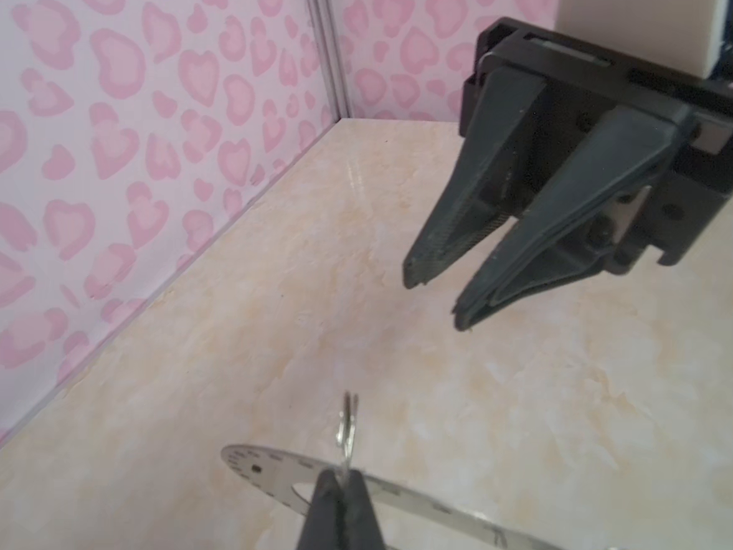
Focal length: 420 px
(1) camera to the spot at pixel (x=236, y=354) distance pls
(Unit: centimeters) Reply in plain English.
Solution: The image puts the spot at pixel (x=236, y=354) at a depth of 45.1 cm.
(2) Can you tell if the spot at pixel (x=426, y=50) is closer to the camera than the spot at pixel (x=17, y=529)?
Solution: no
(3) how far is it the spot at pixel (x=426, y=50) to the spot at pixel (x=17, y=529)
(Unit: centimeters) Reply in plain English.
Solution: From the spot at pixel (x=426, y=50) to the spot at pixel (x=17, y=529) it is 80.7 cm.
